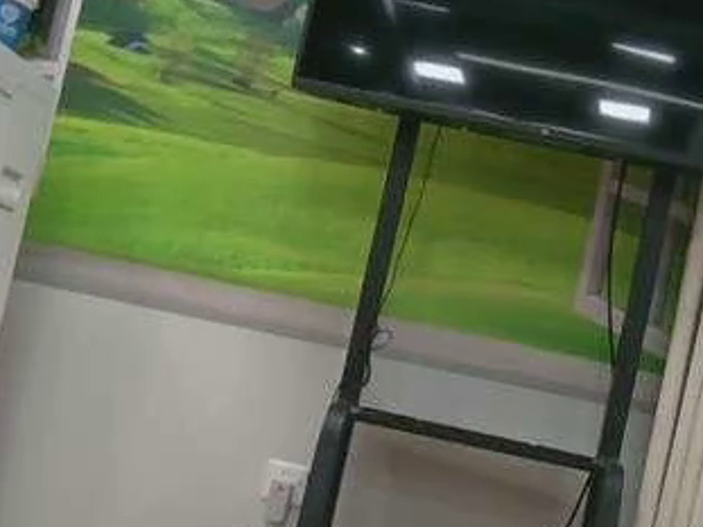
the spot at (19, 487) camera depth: 189.5 centimeters
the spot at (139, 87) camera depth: 197.2 centimeters
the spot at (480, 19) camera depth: 165.8 centimeters
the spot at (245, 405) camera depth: 186.4 centimeters
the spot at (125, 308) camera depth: 191.6 centimeters
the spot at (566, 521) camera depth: 176.1 centimeters
